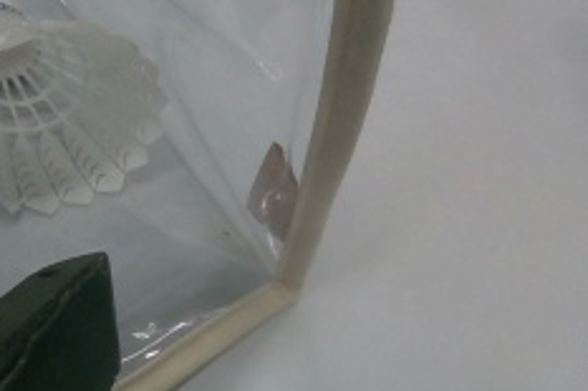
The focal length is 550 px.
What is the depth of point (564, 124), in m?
0.340
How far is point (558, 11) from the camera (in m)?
0.425
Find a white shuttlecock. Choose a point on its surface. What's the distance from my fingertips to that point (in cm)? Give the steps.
Where the fingertips would meet: pixel (347, 278), depth ≈ 11.4 cm
White shuttlecock: pixel (64, 99), depth ≈ 18.9 cm
Forward = object depth - fingertip depth = 18.9 - 11.4 = 7.5 cm
Right of the fingertips ≈ -9.2 cm
Down from the fingertips ≈ -5.7 cm
Distance = sqrt(forward^2 + right^2 + down^2) = sqrt(7.5^2 + (-9.2)^2 + (-5.7)^2) = 13.2 cm
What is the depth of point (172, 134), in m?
0.222
